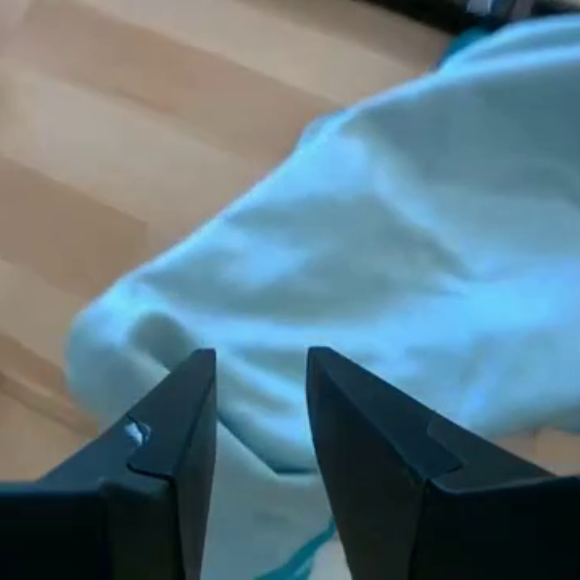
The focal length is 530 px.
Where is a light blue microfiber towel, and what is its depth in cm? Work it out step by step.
Location: (421, 242)
Opposite edges: (336, 113), (518, 431)
Span in the image = sqrt((518 - 336)**2 + (431 - 113)**2) = 366 px
True span ~ 13.6 cm
Depth = focal length * true span / span in the image = 530 * 13.6 / 366 = 19.7 cm
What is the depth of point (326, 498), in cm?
17.0
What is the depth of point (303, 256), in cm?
20.0
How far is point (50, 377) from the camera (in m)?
0.228
